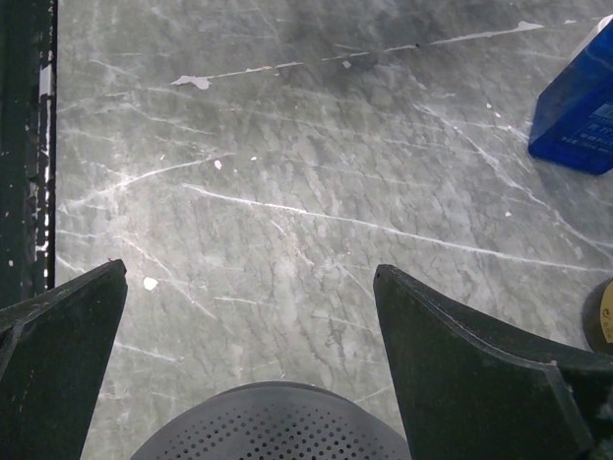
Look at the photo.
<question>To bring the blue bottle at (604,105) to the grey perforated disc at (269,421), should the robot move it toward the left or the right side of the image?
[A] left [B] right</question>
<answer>A</answer>
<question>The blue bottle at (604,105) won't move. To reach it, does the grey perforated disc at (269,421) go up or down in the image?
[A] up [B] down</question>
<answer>A</answer>
